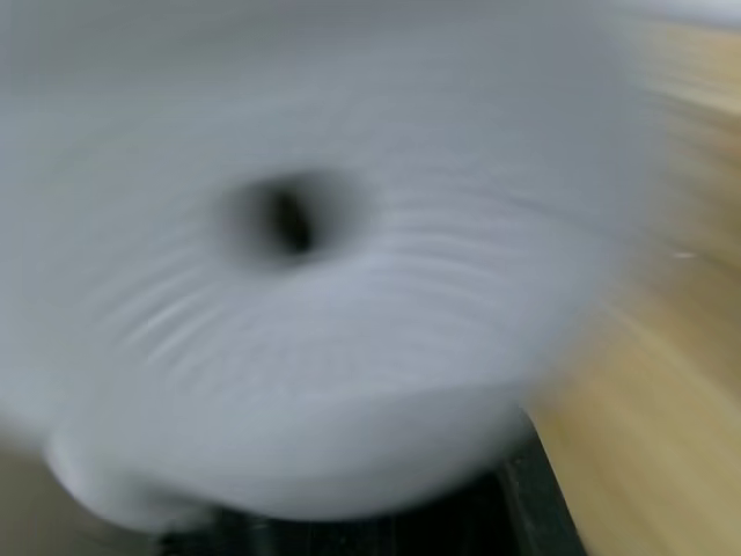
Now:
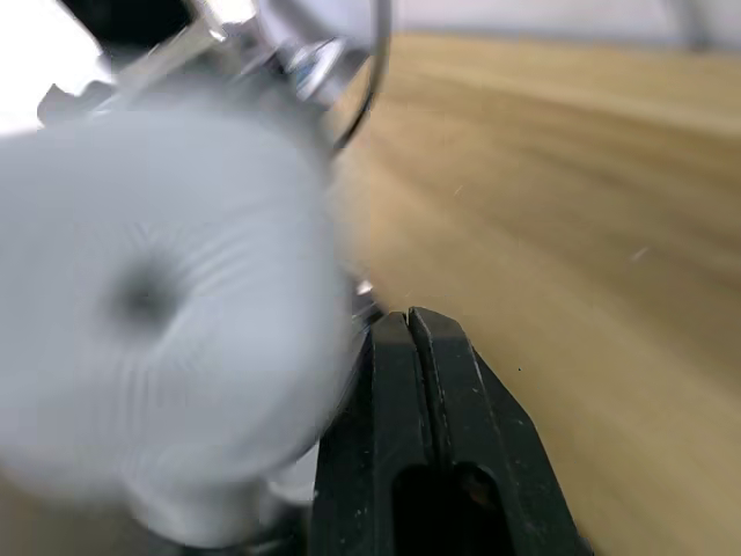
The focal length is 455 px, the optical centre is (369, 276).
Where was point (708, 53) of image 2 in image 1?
out of view
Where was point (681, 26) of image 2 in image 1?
out of view
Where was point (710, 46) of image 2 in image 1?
out of view
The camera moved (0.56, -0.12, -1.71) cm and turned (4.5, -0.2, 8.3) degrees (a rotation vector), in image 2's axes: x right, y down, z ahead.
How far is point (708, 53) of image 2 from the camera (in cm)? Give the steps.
Match in image 1: out of view, so can't triangulate
Depth by eye ≈ 33.4 cm
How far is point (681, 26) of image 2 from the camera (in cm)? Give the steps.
Match in image 1: out of view, so can't triangulate
Depth by eye ≈ 32.9 cm
